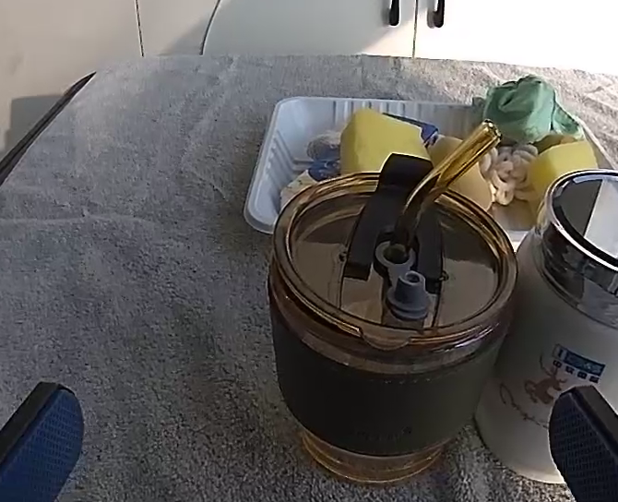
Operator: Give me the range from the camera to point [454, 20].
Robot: 71.6 cm.
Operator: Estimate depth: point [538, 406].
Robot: It's about 20.7 cm away.
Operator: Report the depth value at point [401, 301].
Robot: Maybe 18.0 cm.
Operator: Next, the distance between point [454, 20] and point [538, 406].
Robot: Just about 64.1 cm.
